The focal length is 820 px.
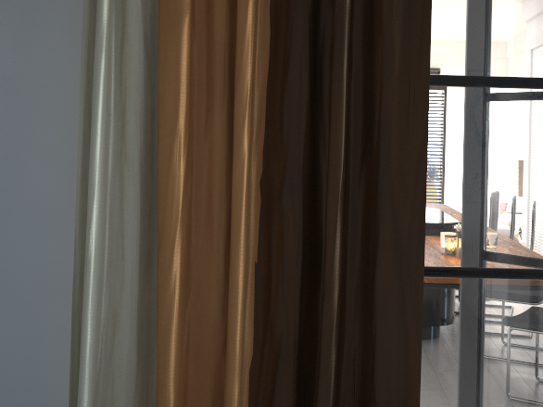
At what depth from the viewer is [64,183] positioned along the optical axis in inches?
79.9

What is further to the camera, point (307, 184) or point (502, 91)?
point (502, 91)

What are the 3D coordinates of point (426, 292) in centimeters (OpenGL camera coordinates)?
(42, -24, -220)

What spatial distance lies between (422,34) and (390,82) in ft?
0.41

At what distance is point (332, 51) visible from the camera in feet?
5.97

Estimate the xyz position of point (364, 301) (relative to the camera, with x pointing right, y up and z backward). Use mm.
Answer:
(212, -221, -1874)

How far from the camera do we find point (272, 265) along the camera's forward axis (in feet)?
6.27

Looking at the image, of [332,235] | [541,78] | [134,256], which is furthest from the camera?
[541,78]

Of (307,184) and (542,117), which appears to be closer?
(307,184)

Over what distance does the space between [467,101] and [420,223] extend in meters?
0.53

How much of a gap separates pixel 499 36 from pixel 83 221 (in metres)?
1.17

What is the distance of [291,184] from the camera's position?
1.88 m

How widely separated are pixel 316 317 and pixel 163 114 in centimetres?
58

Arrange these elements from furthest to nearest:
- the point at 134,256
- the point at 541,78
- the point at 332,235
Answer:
1. the point at 541,78
2. the point at 134,256
3. the point at 332,235

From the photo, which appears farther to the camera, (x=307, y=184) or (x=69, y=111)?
(x=69, y=111)

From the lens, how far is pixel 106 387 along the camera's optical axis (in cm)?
198

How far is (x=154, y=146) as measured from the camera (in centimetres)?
197

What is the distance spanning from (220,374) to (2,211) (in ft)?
2.15

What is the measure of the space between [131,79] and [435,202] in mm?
859

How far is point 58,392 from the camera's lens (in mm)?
2066

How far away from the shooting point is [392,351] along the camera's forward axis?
71.2 inches

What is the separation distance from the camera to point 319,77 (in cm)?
190

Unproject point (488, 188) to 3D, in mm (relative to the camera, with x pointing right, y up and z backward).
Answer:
(583, 38, -2173)
